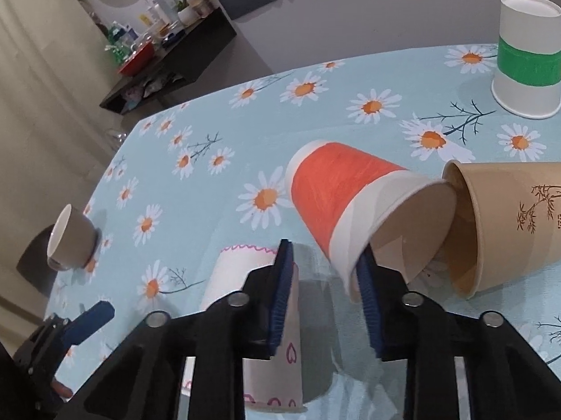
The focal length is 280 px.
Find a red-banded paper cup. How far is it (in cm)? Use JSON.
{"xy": [354, 199], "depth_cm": 12.1}
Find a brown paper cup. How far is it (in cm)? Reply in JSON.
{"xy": [520, 216], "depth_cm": 9.0}
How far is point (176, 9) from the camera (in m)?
0.792
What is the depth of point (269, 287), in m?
0.090
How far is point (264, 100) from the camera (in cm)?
34.3
